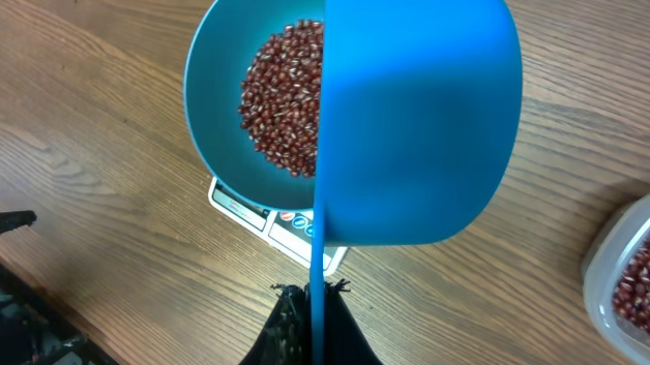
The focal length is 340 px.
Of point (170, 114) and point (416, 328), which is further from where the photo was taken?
point (170, 114)

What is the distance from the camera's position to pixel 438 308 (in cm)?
29.9

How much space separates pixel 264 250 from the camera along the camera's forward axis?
13.71 inches

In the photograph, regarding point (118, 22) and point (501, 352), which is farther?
point (118, 22)

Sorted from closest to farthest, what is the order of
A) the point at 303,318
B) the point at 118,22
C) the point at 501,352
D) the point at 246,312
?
the point at 303,318 < the point at 501,352 < the point at 246,312 < the point at 118,22

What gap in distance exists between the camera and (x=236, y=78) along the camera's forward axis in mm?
277

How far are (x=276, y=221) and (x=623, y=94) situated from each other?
0.295 m

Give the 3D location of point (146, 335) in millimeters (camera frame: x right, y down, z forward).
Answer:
(-220, 188, 407)

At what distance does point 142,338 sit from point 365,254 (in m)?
0.308

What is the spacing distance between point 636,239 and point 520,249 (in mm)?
89

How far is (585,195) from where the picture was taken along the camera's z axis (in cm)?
25.9

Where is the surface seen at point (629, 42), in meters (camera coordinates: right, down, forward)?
(0.221, -0.101, 0.245)

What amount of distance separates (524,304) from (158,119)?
40.6 centimetres

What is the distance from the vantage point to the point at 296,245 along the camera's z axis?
0.319 meters

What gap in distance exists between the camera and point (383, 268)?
1.022 ft

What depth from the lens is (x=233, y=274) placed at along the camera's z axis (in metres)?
0.362

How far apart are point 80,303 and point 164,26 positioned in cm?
37.3

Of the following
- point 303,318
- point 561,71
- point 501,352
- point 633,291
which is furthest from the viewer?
point 501,352

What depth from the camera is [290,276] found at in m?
0.341

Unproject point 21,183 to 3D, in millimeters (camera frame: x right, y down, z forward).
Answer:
(-424, 1, 457)

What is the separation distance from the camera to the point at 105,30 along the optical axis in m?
0.394

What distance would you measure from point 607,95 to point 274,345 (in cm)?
30.5

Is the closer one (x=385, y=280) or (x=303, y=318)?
(x=303, y=318)
